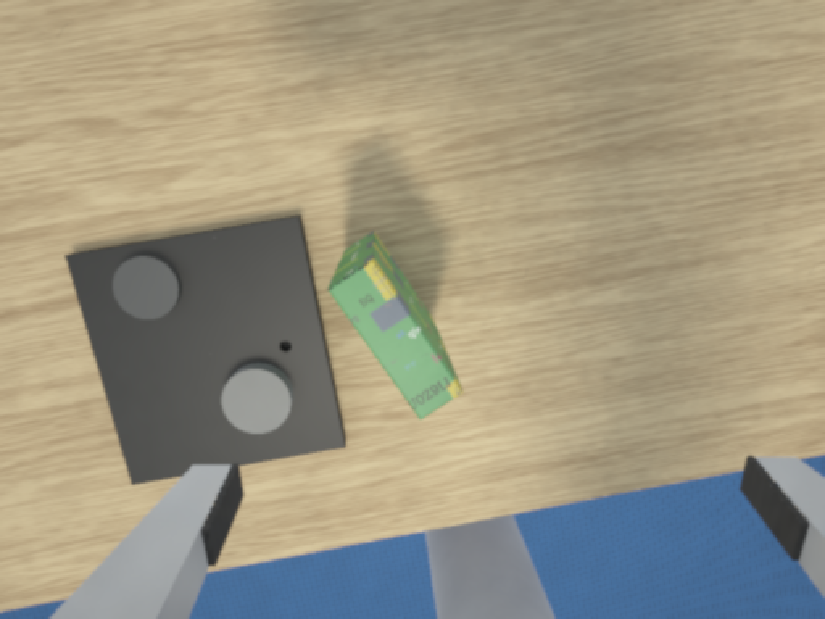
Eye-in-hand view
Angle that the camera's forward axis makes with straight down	13°
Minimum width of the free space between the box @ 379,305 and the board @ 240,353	1.9cm
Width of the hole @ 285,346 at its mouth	0.7cm
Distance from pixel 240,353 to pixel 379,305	14.2cm
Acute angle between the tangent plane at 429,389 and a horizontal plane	0°
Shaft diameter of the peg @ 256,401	3.7cm
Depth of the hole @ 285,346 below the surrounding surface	1.0cm
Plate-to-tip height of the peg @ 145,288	0.6cm
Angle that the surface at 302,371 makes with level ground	0°
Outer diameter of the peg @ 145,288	3.3cm
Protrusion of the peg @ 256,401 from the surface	1.1cm
